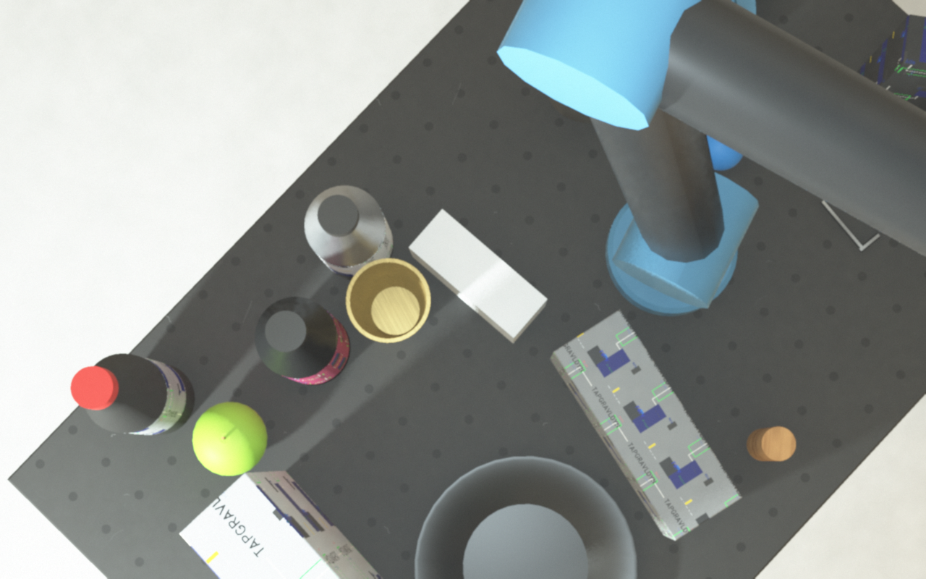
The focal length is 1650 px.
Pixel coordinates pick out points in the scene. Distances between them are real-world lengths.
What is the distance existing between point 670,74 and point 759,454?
0.604 metres

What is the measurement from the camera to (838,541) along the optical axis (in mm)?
2066

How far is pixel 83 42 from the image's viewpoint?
2153 mm

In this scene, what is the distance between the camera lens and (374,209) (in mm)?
1265

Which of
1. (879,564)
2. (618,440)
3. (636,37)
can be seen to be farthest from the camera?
(879,564)

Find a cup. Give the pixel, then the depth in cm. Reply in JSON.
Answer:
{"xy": [388, 300], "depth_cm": 138.4}

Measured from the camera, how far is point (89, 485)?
1.378 metres

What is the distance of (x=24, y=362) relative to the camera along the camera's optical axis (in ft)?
6.929

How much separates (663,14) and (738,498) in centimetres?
59.5

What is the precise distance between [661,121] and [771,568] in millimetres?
1288

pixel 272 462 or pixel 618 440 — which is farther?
pixel 272 462

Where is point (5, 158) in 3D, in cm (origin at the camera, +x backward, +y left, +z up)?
(-214.0, 59.3, 16.9)

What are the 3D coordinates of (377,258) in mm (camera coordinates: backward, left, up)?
(-1318, 68, 25)

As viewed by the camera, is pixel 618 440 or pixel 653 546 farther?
pixel 653 546

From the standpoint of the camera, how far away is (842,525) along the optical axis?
2.068 meters

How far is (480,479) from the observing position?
1.357 metres

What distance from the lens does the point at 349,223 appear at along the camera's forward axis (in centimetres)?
122.0
